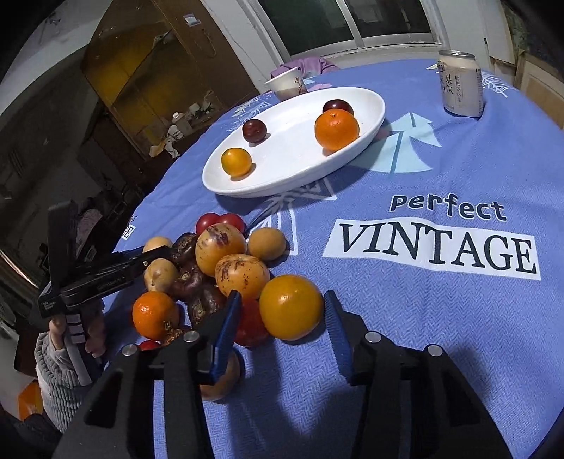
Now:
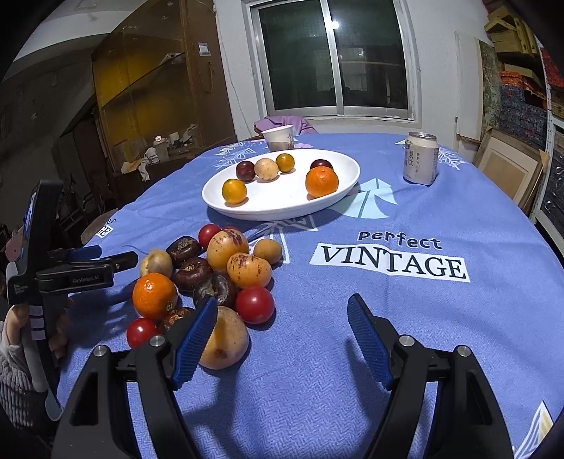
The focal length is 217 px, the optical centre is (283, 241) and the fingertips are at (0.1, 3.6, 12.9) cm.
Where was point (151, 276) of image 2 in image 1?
[145, 295]
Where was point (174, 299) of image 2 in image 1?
[173, 315]
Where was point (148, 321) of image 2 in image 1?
[151, 340]
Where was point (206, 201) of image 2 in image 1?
[205, 183]
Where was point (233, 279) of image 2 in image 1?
[222, 292]
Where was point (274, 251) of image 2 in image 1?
[272, 244]
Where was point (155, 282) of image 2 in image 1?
[148, 303]
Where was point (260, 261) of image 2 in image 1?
[247, 267]
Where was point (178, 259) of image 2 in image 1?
[180, 263]
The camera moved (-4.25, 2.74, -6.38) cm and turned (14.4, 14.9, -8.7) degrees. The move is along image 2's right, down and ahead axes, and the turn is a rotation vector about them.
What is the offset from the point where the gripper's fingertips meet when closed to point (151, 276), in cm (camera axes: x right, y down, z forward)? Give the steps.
Match in image 1: (145, 295)
Lens distortion: too large to triangulate
Depth ≈ 16.8 cm
Right of the camera ≈ -11.9 cm
Down from the camera ≈ 3.2 cm
Offset = (right, down, depth) − fingertips = (-11.9, 3.2, 16.8) − (0.1, 3.6, 12.9) = (-12.0, -0.4, 3.9) cm
Would closing now pinch that exact spot? no
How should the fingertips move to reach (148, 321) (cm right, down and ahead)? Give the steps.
Match in image 1: (151, 340)
Lens distortion: too large to triangulate
Depth ≈ 15.1 cm
Right of the camera ≈ -11.5 cm
Down from the camera ≈ 6.8 cm
Offset = (right, down, depth) − fingertips = (-11.5, 6.8, 15.1) − (0.1, 3.6, 12.9) = (-11.6, 3.2, 2.2) cm
Would closing now pinch that exact spot? no
